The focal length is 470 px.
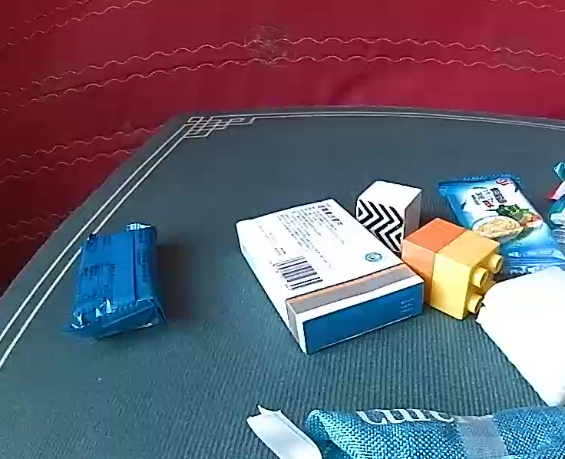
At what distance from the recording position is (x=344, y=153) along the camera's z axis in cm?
43.0

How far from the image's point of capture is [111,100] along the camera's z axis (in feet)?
2.02

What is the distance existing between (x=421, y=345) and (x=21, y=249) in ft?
2.30

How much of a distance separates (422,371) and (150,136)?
0.55 metres

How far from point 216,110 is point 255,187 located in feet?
0.88

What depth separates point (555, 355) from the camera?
16.1cm

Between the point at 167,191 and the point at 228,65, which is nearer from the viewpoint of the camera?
the point at 167,191

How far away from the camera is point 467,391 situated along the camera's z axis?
0.18 m

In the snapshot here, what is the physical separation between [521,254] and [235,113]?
43.0cm

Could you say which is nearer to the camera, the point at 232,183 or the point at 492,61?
the point at 232,183

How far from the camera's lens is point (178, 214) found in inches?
13.94

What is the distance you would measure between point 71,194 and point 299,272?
0.55 meters

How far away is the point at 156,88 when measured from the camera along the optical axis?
613 mm

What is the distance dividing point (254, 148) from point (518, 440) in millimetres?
388

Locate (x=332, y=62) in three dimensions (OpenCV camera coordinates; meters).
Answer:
(0.054, -0.221, 0.600)

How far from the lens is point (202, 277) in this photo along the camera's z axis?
0.902ft

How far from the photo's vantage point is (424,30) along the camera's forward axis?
576 mm

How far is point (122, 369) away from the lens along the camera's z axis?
21.6 centimetres

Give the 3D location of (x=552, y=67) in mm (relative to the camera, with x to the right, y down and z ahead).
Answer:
(351, -245, 559)

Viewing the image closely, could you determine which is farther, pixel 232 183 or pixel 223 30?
pixel 223 30

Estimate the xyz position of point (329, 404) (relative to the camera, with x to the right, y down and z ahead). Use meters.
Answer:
(0.018, 0.071, 0.182)

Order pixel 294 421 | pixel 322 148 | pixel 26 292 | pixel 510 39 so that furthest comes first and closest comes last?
1. pixel 510 39
2. pixel 322 148
3. pixel 26 292
4. pixel 294 421

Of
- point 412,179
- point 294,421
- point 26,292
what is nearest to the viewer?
point 294,421
